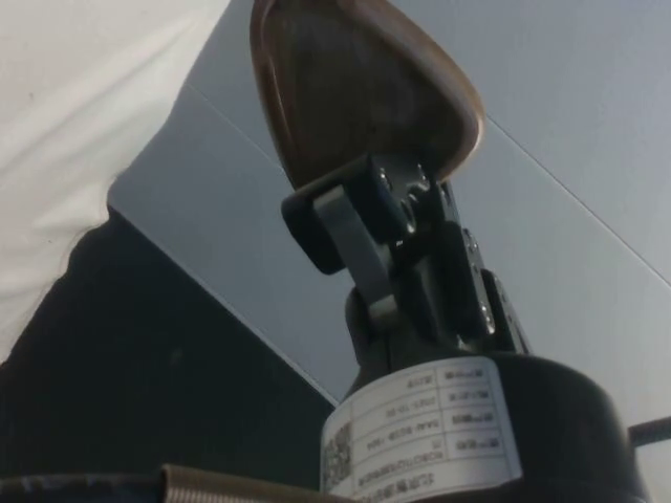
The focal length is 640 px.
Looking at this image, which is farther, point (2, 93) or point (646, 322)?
point (646, 322)

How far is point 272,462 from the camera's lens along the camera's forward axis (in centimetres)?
156.7

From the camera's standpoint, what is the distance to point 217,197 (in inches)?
62.54

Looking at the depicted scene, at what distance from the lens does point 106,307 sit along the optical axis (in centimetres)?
153.6

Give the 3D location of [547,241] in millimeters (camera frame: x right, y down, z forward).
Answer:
(458, -48, 1397)

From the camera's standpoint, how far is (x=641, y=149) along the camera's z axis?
4.157 ft

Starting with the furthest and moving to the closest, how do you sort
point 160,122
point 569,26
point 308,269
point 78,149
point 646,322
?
point 308,269 > point 646,322 > point 569,26 > point 160,122 > point 78,149

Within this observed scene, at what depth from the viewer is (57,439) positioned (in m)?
1.344

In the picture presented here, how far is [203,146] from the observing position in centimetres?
154.0

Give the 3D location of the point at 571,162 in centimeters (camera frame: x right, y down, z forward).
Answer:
(47.9, -20.6, 131.3)

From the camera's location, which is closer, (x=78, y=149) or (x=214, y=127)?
(x=78, y=149)

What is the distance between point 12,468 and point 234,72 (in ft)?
3.127

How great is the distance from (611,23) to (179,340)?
3.850 feet

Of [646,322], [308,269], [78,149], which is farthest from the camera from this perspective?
[308,269]

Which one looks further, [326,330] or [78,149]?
[326,330]

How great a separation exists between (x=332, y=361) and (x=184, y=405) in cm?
40.0

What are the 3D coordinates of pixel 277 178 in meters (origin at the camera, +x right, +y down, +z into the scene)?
(-0.144, -0.202, 1.520)

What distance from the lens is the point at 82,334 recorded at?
1473 mm

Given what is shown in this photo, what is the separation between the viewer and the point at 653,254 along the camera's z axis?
1.346 metres

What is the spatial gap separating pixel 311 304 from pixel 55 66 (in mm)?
1128

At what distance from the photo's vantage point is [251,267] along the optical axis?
5.398ft

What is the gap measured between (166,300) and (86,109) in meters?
1.015

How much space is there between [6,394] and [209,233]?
1.920 ft
